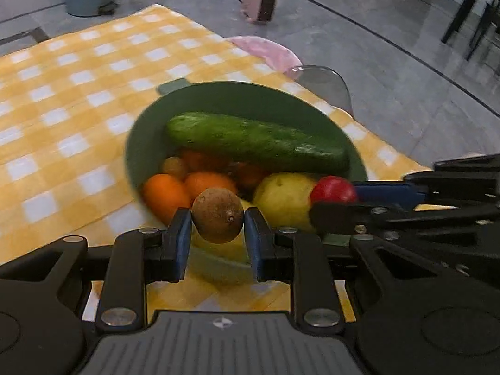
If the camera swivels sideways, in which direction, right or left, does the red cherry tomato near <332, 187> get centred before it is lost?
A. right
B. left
A.
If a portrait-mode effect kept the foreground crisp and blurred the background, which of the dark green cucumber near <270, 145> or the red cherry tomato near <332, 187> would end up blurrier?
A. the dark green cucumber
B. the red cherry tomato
A.
